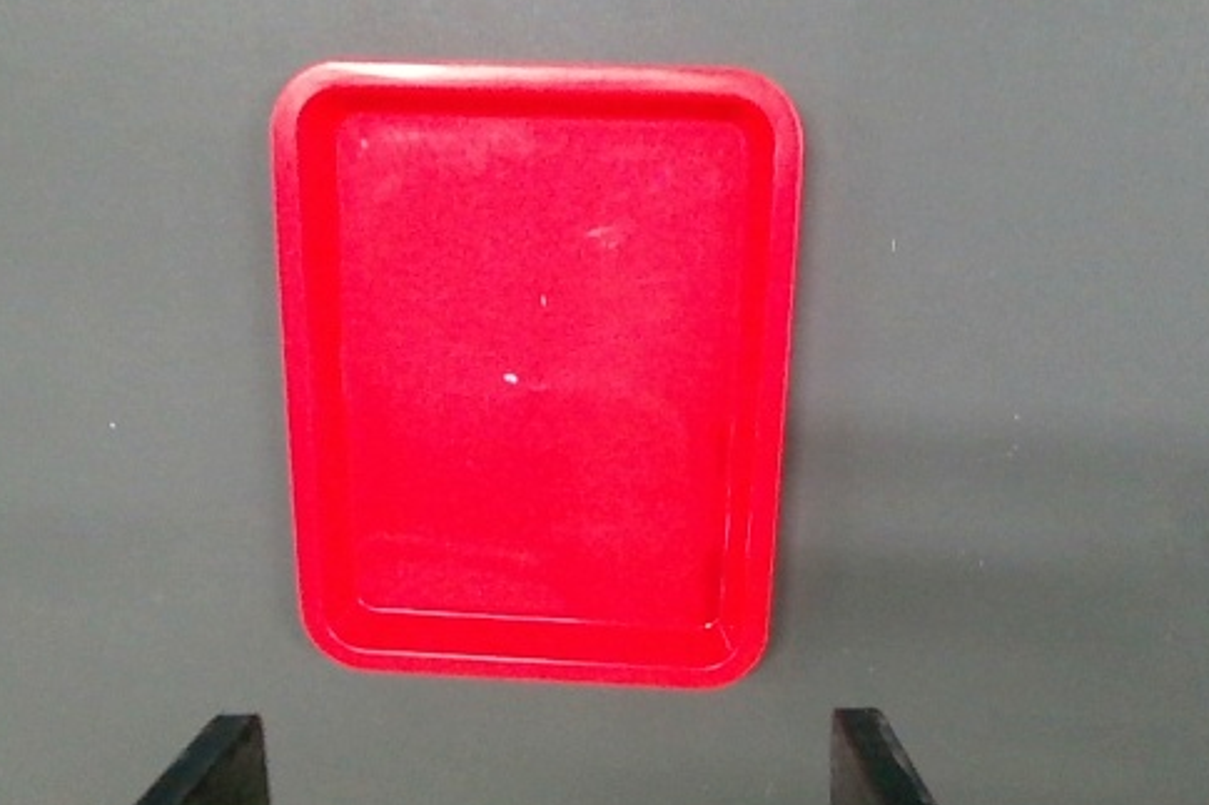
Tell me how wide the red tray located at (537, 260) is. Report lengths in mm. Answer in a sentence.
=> The red tray located at (537, 260) is approximately 265 millimeters in width.
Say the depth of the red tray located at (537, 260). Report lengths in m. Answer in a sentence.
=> In this image, the depth of the red tray located at (537, 260) is roughly 0.515 meters.
